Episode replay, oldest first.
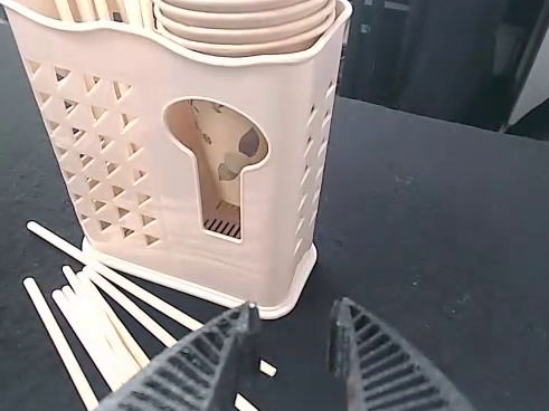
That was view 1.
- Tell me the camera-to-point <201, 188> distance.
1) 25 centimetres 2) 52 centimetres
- 1
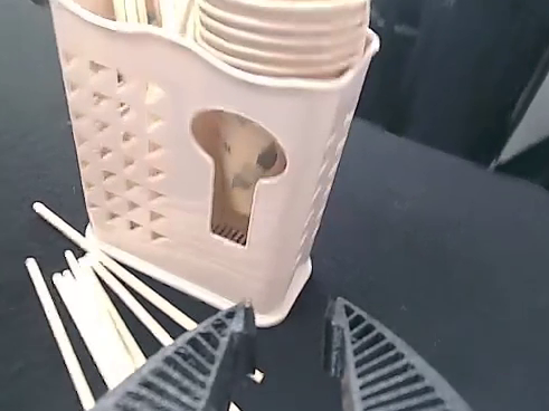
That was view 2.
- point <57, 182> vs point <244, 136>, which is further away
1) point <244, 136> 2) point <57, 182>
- 2
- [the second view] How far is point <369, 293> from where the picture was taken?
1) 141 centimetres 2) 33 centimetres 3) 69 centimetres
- 2
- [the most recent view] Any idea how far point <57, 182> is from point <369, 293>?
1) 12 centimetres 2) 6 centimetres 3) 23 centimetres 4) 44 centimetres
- 3
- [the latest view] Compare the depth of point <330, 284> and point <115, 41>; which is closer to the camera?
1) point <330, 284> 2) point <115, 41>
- 2
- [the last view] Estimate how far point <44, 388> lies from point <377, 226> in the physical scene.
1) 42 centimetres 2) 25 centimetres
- 2
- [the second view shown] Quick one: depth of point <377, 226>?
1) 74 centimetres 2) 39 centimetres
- 2
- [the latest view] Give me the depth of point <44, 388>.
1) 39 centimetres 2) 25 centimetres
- 2
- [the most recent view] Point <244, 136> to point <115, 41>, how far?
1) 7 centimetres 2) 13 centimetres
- 1
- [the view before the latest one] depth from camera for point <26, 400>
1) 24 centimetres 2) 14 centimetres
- 1
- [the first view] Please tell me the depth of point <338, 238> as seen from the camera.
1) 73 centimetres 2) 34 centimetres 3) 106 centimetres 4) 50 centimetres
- 2
